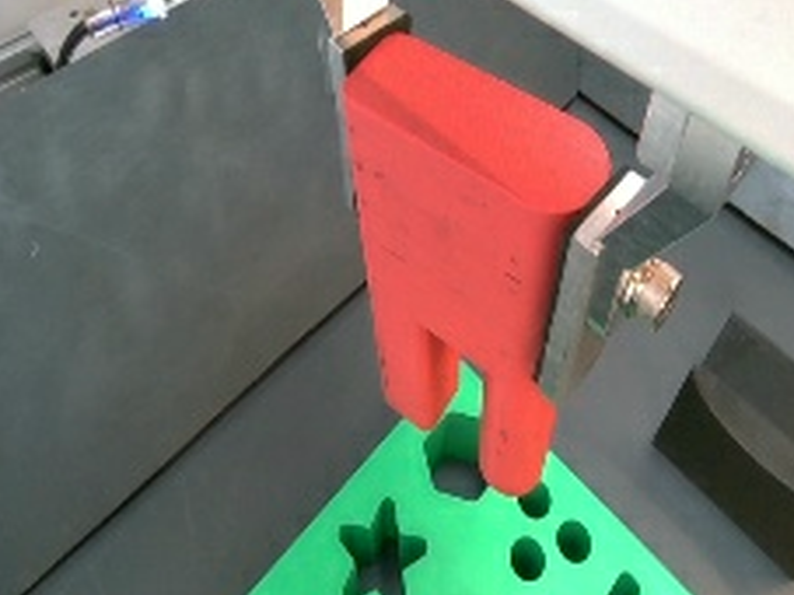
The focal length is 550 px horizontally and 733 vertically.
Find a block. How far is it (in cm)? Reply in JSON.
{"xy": [473, 190], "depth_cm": 12.2}
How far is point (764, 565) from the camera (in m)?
0.397
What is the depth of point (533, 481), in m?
0.196
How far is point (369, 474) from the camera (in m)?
0.368
